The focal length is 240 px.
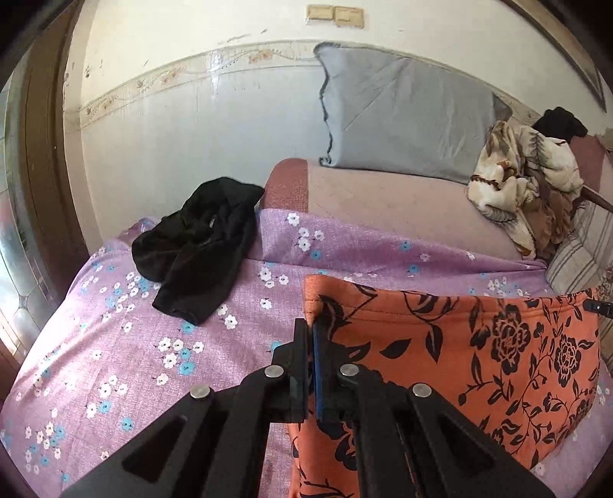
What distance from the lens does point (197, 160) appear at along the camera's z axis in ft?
2.15

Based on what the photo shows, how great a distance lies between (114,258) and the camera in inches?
18.81

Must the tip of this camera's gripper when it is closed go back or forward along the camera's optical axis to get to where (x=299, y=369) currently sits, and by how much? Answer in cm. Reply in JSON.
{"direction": "back", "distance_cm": 5.0}

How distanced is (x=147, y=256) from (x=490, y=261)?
2.431 feet

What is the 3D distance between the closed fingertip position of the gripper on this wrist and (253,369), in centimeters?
21.2

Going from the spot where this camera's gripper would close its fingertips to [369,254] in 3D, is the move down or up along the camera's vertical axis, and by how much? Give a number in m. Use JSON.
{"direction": "up", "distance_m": 0.052}

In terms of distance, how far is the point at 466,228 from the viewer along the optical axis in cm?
44.8

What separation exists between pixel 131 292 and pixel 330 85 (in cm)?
66.2

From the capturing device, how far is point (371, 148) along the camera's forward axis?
50.3cm

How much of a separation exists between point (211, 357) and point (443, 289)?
454mm

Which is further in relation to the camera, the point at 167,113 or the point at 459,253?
the point at 167,113

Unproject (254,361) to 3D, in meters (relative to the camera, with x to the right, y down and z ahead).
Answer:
(-0.074, 0.141, 0.312)

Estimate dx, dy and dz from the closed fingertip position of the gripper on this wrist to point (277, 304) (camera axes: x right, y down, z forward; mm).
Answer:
(-48, 37, 269)

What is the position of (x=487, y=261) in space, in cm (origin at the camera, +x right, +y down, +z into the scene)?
(42.7, -0.4, 43.2)

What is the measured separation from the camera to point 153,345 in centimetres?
30.8

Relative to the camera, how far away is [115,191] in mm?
694

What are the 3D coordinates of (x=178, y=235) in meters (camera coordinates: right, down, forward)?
(-0.270, -0.059, 0.444)

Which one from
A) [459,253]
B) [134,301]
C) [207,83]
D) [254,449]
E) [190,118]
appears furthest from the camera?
[190,118]

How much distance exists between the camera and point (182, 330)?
342 mm

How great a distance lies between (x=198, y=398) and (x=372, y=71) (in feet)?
2.21

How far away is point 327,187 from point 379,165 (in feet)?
0.54

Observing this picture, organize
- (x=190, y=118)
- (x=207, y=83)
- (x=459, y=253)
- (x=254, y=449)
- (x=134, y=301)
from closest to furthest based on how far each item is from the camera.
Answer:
(x=254, y=449) → (x=134, y=301) → (x=459, y=253) → (x=207, y=83) → (x=190, y=118)

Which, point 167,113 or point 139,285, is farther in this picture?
point 167,113

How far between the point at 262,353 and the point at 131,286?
339 millimetres

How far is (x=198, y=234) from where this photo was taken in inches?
18.43

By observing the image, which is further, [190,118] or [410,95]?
[190,118]

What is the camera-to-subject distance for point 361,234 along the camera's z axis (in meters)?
0.43
